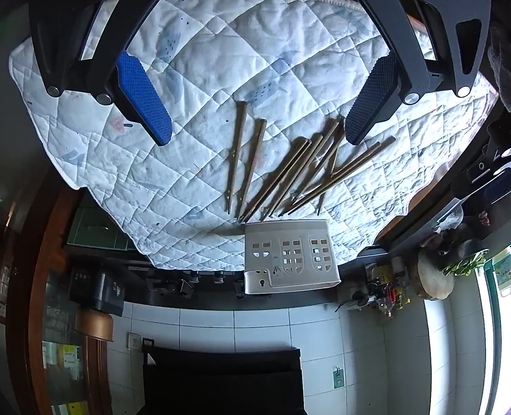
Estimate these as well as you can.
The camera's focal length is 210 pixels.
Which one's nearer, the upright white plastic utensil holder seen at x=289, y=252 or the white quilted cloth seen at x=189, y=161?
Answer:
the white quilted cloth
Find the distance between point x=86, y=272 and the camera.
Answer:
74.3 centimeters
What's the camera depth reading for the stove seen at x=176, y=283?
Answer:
93.4 centimeters
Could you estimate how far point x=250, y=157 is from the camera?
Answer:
30.1 centimeters
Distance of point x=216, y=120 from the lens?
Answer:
24.4 centimeters
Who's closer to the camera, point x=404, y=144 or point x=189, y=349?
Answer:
point x=404, y=144
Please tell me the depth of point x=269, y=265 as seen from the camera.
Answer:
40.9 centimeters
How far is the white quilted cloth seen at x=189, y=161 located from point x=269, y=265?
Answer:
24.5 centimeters
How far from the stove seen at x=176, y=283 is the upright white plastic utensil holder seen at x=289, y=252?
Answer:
73.3 centimeters
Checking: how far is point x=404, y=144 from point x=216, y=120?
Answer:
29.3 centimeters
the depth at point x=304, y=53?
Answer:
17.2 centimeters
